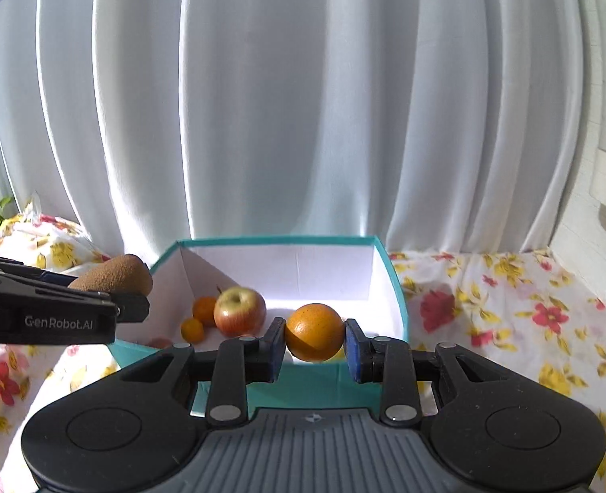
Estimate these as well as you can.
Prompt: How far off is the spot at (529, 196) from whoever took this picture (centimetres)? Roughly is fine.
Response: Around 45 centimetres.

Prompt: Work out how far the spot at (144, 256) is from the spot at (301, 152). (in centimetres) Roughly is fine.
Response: Around 36 centimetres.

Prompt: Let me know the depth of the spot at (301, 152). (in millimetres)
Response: Around 440 millimetres.

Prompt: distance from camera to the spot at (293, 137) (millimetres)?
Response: Around 427 millimetres.

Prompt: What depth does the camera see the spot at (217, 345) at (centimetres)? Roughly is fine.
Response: Around 36 centimetres.

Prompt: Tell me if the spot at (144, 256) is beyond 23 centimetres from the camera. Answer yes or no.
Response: Yes.

